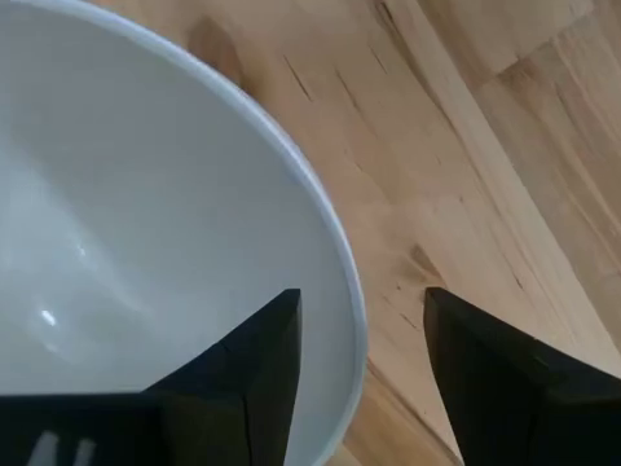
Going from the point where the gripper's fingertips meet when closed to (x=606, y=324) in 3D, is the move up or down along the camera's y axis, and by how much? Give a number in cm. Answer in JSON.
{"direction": "down", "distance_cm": 2.0}

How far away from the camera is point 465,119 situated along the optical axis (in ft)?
0.49

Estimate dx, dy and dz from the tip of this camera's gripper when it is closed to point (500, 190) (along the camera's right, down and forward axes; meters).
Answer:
(0.057, -0.035, 0.049)

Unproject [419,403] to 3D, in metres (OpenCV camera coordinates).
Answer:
(0.052, 0.081, 0.197)

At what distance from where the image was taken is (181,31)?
150 millimetres

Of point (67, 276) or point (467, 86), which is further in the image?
point (67, 276)

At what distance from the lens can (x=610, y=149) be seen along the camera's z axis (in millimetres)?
147

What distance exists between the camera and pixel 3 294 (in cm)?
17.2

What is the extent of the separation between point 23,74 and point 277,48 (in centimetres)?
8.1

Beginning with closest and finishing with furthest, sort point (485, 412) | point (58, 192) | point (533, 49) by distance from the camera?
point (485, 412)
point (533, 49)
point (58, 192)

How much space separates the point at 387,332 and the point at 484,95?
10.4 cm

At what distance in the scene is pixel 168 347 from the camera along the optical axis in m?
0.18

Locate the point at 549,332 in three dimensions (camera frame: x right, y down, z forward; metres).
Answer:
(0.103, 0.043, 0.176)

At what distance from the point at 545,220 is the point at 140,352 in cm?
17.3

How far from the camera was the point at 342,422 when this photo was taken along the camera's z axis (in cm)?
12.5

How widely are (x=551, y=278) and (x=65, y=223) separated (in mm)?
200

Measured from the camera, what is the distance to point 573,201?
15.5cm

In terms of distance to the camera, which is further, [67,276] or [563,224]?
[67,276]

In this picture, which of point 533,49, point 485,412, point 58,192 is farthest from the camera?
point 58,192

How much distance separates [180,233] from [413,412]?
13.6 cm

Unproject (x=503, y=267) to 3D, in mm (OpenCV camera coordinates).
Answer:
(79, 14, 168)

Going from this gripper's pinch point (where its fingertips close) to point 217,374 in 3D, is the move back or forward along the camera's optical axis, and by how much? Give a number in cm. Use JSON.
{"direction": "back", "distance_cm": 4.4}

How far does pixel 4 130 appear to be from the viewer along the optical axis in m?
0.15

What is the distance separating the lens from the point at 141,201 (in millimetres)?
168

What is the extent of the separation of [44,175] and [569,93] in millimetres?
196

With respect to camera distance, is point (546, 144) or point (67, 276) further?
point (67, 276)

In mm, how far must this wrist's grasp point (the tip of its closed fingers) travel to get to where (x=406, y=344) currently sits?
88
